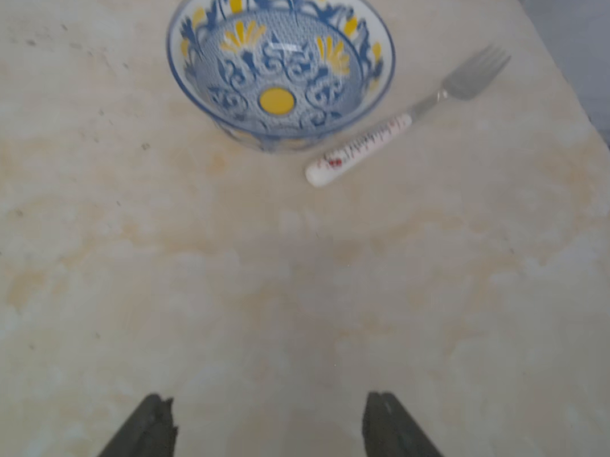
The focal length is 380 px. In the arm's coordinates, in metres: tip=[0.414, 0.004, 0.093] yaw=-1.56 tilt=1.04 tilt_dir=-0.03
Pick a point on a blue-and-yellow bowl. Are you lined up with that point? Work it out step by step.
Blue-and-yellow bowl: at (279, 57)
Going straight down, the gripper lands at: (260, 416)
Gap right in the picture ≈ 0.007 m
Gap up in the picture ≈ 0.176 m
Picture right, in the arm's axes = (cos(yaw), sin(yaw)) = (cos(-1.56), sin(-1.56)) = (0.011, -1.000)
Picture up, in the arm's axes = (-sin(yaw), cos(yaw)) = (1.000, 0.011)
Move = gap right × picture right + gap up × picture up = 0.007 × (0.011, -1.000) + 0.176 × (1.000, 0.011) = (0.176, -0.005) m
New position = tip + move = (0.414, 0.004) + (0.176, -0.005) = (0.590, -0.001) m
Distance to move = √(0.176² + (-0.005)²) = 0.176 m
Lined up (within 0.02 m)? 0.176 ≥ 0.02, so no
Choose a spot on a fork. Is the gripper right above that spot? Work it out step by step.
Fork: at (413, 117)
Going straight down, the gripper lands at: (260, 416)
Gap right in the picture ≈ 0.095 m
Gap up in the picture ≈ 0.155 m
Picture right, in the arm's axes = (cos(yaw), sin(yaw)) = (cos(-1.56), sin(-1.56)) = (0.011, -1.000)
Picture up, in the arm's axes = (-sin(yaw), cos(yaw)) = (1.000, 0.011)
Move = gap right × picture right + gap up × picture up = 0.095 × (0.011, -1.000) + 0.155 × (1.000, 0.011) = (0.156, -0.093) m
New position = tip + move = (0.414, 0.004) + (0.156, -0.093) = (0.570, -0.089) m
Distance to move = √(0.156² + (-0.093)²) = 0.182 m
Lined up (within 0.02 m)? 0.182 ≥ 0.02, so no
